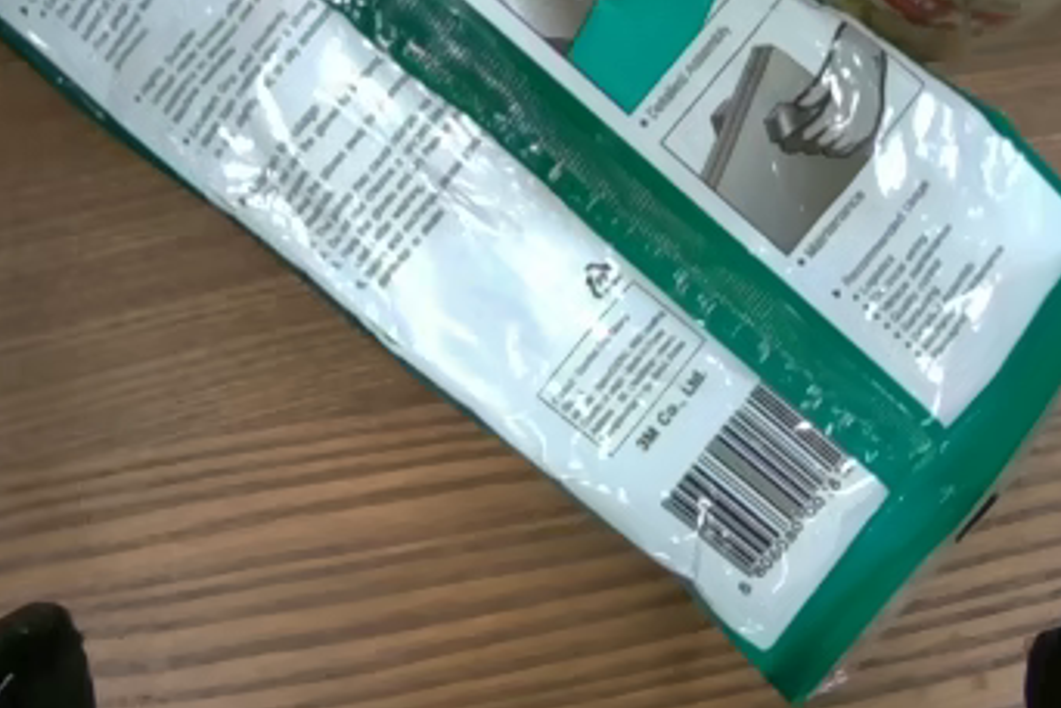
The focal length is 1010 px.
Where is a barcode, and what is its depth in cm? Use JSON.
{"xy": [770, 467], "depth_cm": 23.0}
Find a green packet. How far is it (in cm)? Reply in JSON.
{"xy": [736, 265], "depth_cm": 22.4}
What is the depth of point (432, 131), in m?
0.22
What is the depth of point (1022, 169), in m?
0.23
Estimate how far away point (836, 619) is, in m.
0.24
